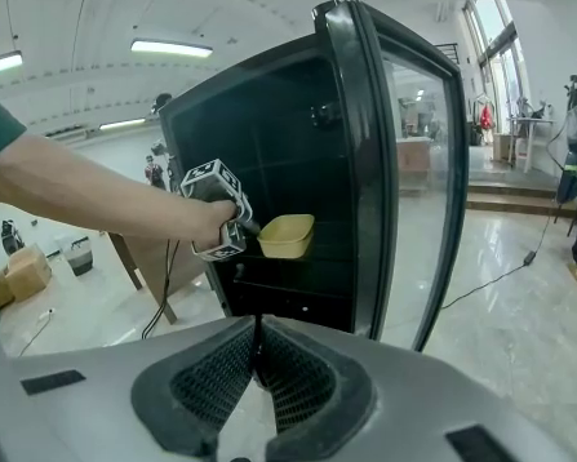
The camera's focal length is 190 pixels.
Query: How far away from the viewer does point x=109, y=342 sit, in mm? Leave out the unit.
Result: 943
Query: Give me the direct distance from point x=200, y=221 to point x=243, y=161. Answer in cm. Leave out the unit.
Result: 18.5
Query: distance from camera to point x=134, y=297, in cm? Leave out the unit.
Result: 140.9
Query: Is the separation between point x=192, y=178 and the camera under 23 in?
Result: yes
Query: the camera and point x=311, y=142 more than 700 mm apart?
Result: no
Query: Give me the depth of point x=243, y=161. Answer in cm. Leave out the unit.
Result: 38.3
